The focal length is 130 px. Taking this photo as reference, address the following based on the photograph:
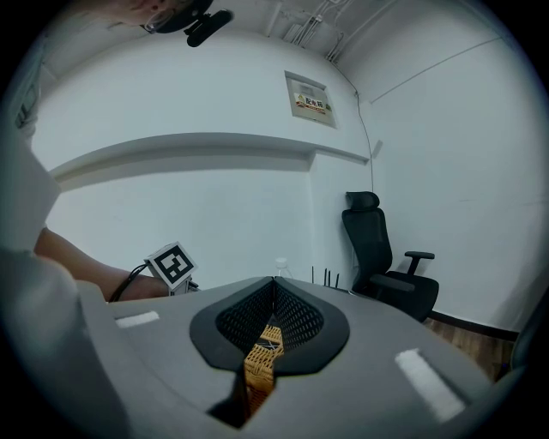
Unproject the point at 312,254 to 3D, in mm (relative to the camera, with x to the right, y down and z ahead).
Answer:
(292, 310, 954)

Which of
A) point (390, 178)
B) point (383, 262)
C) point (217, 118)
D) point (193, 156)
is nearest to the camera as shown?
point (217, 118)

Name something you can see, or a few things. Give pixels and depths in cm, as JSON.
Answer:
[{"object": "posted notice", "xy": [310, 105], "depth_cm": 85.1}]

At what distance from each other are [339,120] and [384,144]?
51.3 centimetres

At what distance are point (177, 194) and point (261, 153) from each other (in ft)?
1.910

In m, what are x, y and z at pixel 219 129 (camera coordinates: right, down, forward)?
(-0.297, -0.454, 0.582)

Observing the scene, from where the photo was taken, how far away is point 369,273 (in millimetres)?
740

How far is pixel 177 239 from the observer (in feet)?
2.067

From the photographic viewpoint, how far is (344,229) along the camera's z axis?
936 millimetres

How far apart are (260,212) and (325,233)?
0.476m

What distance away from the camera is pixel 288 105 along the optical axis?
73.5 cm

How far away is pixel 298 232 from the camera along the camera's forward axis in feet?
2.994

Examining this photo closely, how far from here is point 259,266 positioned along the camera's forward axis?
80.5cm

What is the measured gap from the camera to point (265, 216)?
2.715ft

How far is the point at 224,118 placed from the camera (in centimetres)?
59.0

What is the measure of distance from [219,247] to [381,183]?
1.482 meters

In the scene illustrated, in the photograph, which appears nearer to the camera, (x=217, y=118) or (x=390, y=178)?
(x=217, y=118)

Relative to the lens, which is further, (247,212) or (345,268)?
(345,268)
